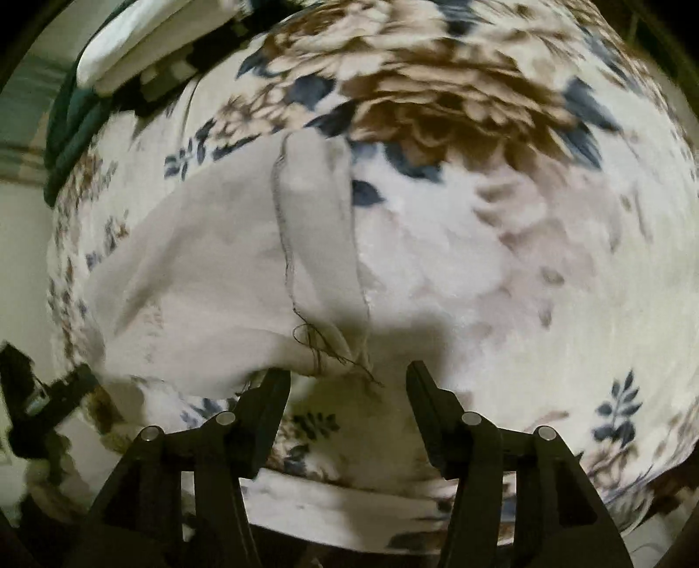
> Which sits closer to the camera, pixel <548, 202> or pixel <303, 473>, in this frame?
Pixel <548, 202>.
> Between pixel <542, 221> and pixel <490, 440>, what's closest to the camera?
Pixel <490, 440>.
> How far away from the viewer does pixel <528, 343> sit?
140 millimeters.
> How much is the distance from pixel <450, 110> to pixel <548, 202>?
88 millimeters.
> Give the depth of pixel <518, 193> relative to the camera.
127 millimeters.
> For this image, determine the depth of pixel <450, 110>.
140 millimeters.
